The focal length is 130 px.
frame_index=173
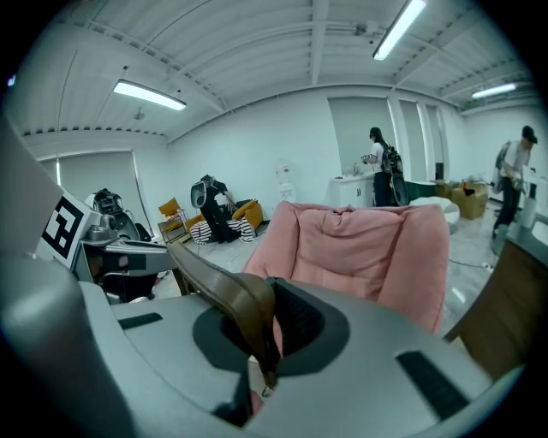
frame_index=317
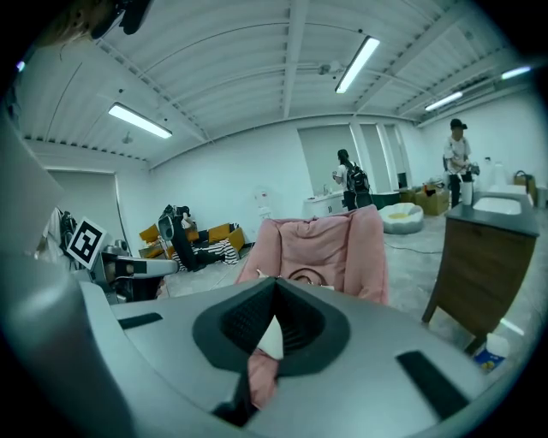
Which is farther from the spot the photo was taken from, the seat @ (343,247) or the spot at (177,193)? Measured from the camera, the farther of the seat @ (343,247) and the spot at (177,193) is the spot at (177,193).
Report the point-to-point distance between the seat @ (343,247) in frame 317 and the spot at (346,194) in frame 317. As the crow flies, the seat @ (343,247) in frame 317 to the spot at (346,194) in frame 317 is 1.73 metres.
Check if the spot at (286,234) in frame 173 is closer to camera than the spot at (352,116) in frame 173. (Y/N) Y.
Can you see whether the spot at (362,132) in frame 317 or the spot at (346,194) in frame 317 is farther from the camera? Depth comparison of the spot at (362,132) in frame 317 and the spot at (346,194) in frame 317: the farther is the spot at (362,132) in frame 317.
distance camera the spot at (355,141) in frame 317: Measured from the camera, the spot at (355,141) in frame 317 is 2.77 metres away.
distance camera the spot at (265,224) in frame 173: As far as I can tell, the spot at (265,224) in frame 173 is 2.84 metres from the camera.
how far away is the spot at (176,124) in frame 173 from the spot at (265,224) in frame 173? Straight-line distance, the spot at (265,224) in frame 173 to the spot at (176,124) in frame 173: 3.30 metres.
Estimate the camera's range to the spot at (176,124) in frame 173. The scene depth at the spot at (176,124) in frame 173 is 2.30 metres.
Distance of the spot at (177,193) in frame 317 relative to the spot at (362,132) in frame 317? In the real scene, the spot at (362,132) in frame 317 and the spot at (177,193) in frame 317 are separated by 4.95 metres, point to point.
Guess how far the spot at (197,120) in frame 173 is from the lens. Relative to the camera, the spot at (197,120) in frame 173 sits at a depth of 2.30 metres.
